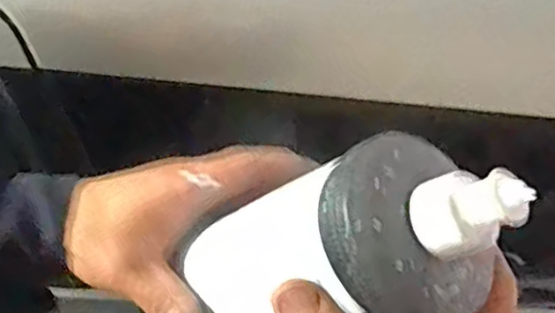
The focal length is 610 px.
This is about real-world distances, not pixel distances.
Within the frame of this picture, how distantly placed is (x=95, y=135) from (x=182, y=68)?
0.526 ft

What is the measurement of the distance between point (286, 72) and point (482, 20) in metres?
0.23

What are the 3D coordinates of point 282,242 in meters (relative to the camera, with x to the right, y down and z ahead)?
(0.002, 0.044, 0.319)

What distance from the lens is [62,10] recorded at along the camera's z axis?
587mm

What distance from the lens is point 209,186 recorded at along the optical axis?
36.1cm

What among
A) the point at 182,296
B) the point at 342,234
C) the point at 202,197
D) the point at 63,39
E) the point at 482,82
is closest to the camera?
the point at 342,234

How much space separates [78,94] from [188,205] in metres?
0.26

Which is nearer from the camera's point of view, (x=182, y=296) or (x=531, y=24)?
(x=182, y=296)

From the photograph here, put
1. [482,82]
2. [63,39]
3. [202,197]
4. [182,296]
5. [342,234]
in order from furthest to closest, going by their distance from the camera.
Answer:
1. [482,82]
2. [63,39]
3. [202,197]
4. [182,296]
5. [342,234]

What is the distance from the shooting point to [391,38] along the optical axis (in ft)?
2.41

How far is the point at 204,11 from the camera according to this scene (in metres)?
0.66

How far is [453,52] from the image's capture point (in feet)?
2.45

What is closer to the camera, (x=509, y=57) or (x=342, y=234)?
(x=342, y=234)

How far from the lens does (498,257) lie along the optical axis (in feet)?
0.93

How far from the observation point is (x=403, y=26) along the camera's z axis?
2.374ft

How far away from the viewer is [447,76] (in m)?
0.76

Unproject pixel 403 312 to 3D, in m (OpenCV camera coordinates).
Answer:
(0.048, 0.060, 0.246)

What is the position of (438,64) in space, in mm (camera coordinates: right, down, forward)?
(187, -110, 755)

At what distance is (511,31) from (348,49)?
0.18 metres

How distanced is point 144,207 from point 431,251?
17.4cm

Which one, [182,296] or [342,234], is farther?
[182,296]

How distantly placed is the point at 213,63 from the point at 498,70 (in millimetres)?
334

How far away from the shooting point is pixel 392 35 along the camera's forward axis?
0.73 meters
